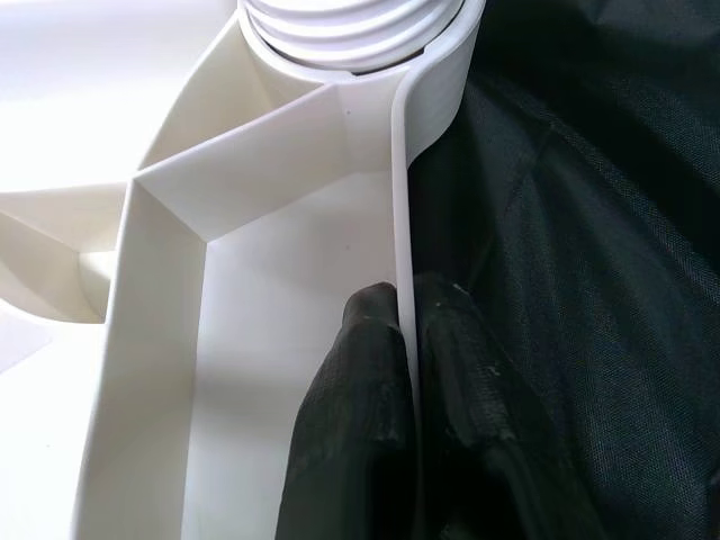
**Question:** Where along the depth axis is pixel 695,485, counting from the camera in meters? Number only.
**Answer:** 0.098

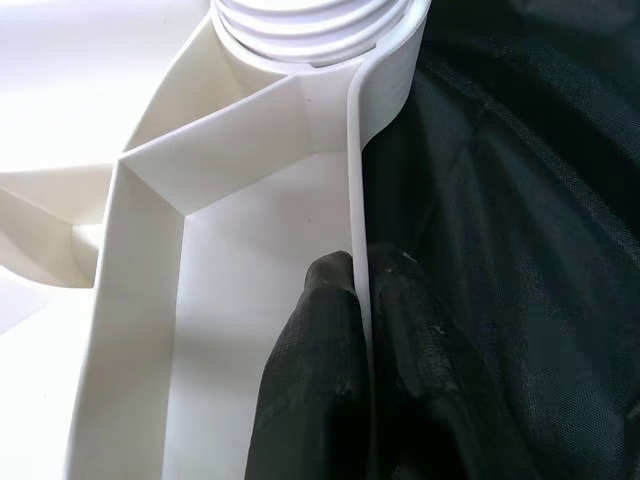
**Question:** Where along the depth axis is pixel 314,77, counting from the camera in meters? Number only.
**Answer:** 0.116

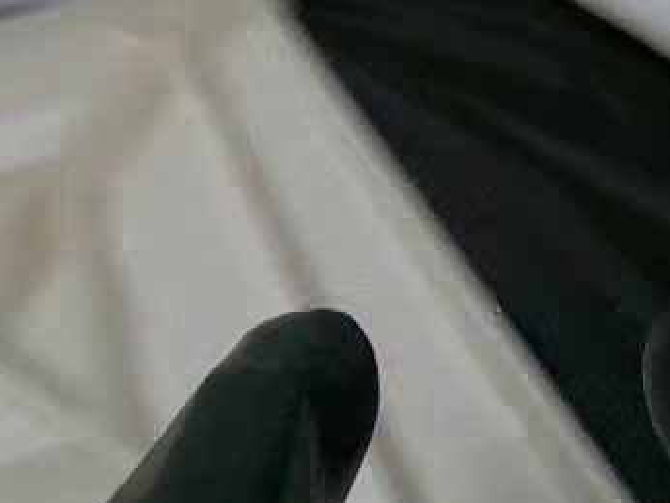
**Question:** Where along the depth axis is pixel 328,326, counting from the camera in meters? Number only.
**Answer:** 0.094

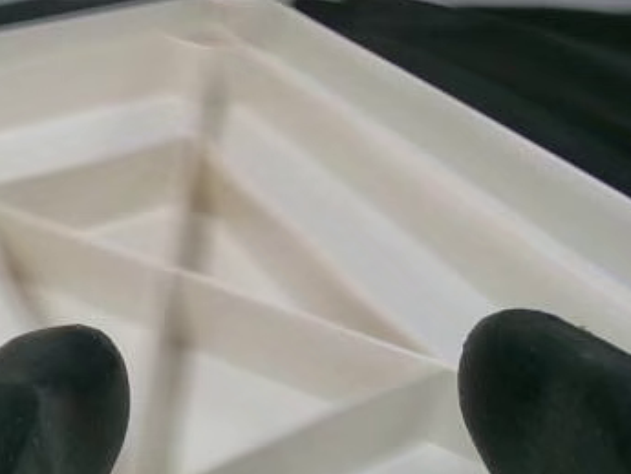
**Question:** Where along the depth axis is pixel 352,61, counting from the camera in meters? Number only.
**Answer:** 0.400

